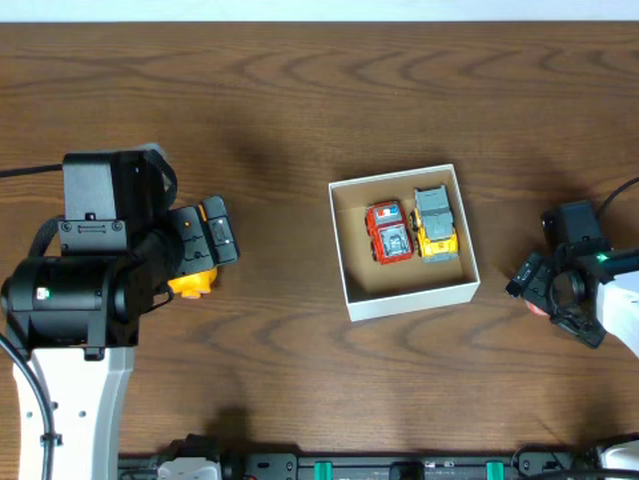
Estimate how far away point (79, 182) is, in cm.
44.3
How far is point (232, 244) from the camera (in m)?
0.602
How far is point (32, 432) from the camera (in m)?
0.388
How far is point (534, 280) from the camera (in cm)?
80.4
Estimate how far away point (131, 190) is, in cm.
46.9
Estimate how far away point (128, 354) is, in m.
0.431
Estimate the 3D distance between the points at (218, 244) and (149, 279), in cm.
14.6
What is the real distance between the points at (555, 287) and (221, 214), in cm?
41.6
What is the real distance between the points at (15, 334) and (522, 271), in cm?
61.4
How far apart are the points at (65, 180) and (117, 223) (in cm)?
4.7
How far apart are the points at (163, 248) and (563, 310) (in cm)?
47.9
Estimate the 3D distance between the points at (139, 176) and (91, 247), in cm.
6.5
